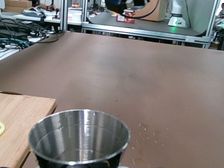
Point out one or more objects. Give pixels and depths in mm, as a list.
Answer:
- steel cup (79, 136): 137 mm

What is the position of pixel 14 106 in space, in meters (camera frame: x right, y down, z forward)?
(-0.207, 0.047, 0.436)

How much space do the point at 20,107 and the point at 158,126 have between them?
30.2cm

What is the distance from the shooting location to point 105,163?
93mm

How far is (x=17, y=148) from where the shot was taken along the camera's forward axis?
0.325m

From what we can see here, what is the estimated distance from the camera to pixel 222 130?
496 millimetres

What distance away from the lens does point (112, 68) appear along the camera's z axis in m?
0.816

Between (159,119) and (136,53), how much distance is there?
0.629 meters

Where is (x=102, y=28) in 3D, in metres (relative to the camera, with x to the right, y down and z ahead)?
(-0.091, -0.534, 2.021)

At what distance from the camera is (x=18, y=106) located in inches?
17.23

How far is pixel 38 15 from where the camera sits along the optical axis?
2063 millimetres

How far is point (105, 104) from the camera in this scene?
537 millimetres

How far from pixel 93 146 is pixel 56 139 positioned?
0.024 meters

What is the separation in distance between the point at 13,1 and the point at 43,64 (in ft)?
6.576

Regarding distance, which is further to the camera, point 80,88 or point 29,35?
point 29,35

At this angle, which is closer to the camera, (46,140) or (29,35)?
(46,140)

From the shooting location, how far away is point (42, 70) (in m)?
0.705

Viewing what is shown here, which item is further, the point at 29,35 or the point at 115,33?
the point at 115,33
